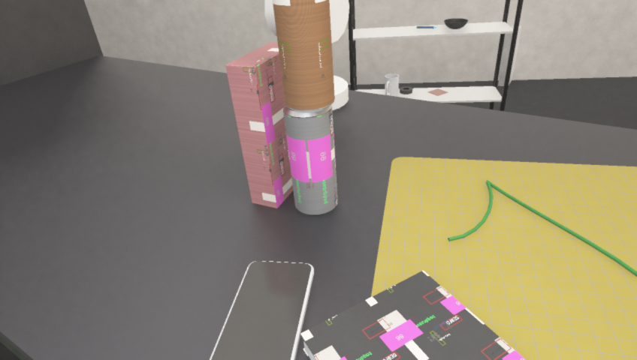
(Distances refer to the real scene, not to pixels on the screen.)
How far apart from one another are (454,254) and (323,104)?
0.668ft

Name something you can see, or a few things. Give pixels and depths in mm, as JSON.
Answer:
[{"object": "box", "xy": [261, 123], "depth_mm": 456}, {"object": "can", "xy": [312, 160], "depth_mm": 453}]

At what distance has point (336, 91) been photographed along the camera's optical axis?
75.5cm

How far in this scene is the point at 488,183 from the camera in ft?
1.712

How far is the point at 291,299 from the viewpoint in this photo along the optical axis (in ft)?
1.245

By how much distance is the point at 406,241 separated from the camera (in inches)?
17.58

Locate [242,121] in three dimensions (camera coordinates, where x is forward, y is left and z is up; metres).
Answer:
(0.467, 0.086, 0.066)

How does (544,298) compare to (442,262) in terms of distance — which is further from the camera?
(442,262)

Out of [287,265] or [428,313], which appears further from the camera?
[287,265]

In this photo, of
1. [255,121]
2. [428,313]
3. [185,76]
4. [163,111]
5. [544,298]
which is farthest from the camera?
[185,76]

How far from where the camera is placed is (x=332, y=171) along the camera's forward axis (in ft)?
1.557

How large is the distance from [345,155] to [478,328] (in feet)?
1.124

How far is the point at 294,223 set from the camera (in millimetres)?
488

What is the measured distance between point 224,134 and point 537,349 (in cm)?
55.5

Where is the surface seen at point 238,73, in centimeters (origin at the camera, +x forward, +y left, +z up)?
(43.5, 8.4, 11.1)

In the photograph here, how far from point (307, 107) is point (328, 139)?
0.049 metres

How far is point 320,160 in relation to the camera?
0.455 metres

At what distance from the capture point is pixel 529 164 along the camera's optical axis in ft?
1.836
